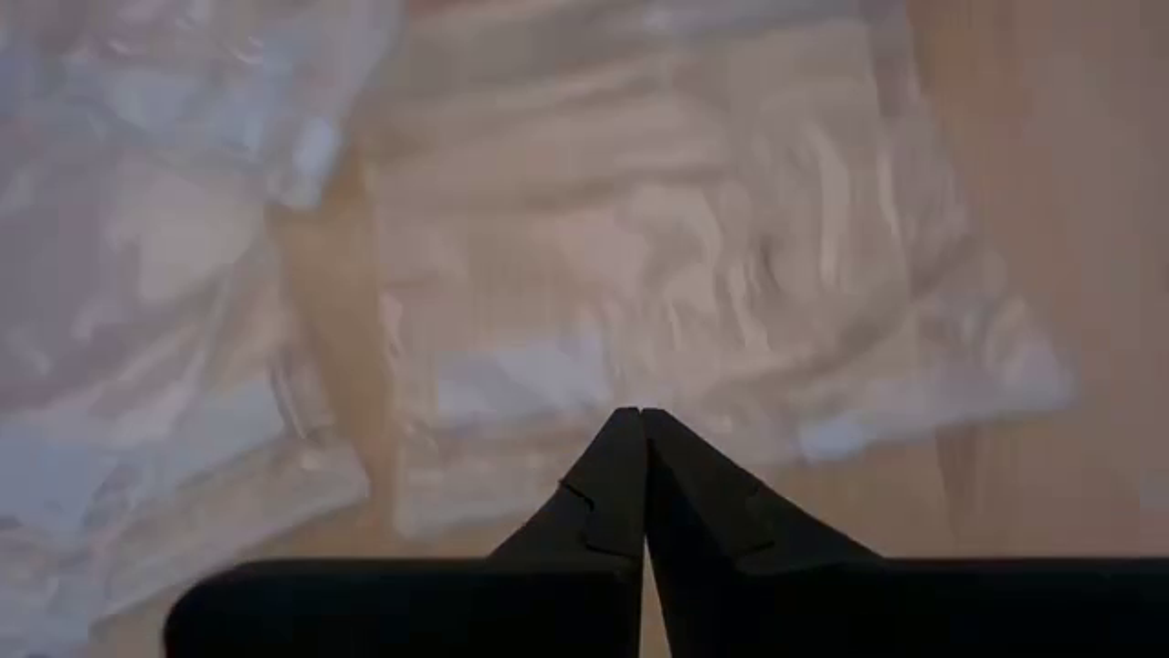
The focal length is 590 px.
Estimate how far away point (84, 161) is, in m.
0.175
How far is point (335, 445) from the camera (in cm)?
15.4
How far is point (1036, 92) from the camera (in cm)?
17.1
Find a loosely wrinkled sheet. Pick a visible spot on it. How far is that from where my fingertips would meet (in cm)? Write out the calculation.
Where the fingertips would meet: pixel (643, 437), depth ≈ 11.0 cm
Loosely wrinkled sheet: pixel (680, 240), depth ≈ 16.4 cm
Ahead = object depth - fingertip depth = 16.4 - 11.0 = 5.4 cm
Right of the fingertips ≈ 1.5 cm
Down from the fingertips ≈ -4.5 cm
Distance = sqrt(ahead^2 + right^2 + down^2) = sqrt(5.4^2 + 1.5^2 + (-4.5)^2) = 7.2 cm
